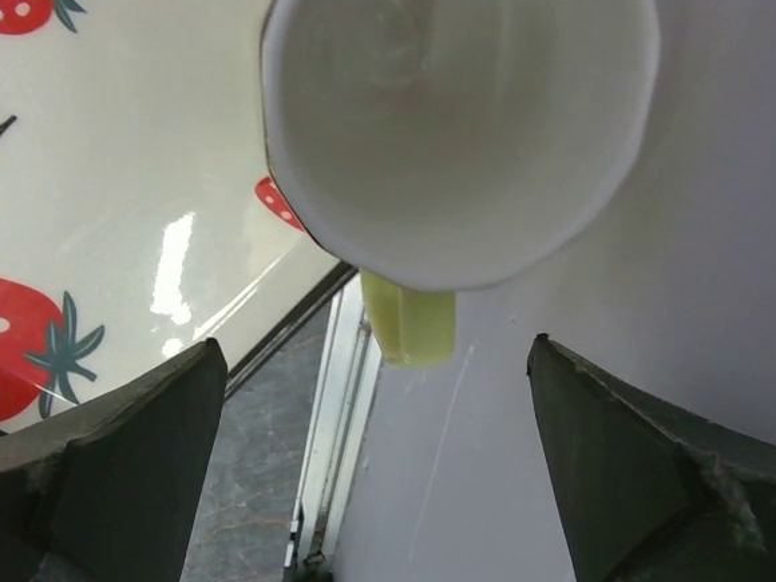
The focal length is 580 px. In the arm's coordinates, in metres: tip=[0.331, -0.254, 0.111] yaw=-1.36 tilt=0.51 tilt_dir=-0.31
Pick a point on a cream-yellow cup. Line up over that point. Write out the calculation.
Cream-yellow cup: pixel (442, 217)
Going straight down, the gripper lands at: (313, 223)
Gap right in the picture: about 0.015 m
Gap up in the picture: about 0.037 m
Picture right, in the arm's axes = (cos(yaw), sin(yaw)) = (cos(-1.36), sin(-1.36)) = (0.209, -0.978)
Picture up, in the arm's axes = (-sin(yaw), cos(yaw)) = (0.978, 0.209)
Move = gap right * picture right + gap up * picture up = 0.015 * (0.209, -0.978) + 0.037 * (0.978, 0.209) = (0.039, -0.007) m
Goal = tip + move = (0.331, -0.254) + (0.039, -0.007) = (0.370, -0.261) m
Length of the move = sqrt(0.039^2 + (-0.007)^2) = 0.040 m
Lined up to begin with (within 0.02 m)? 0.040 >= 0.02, so no
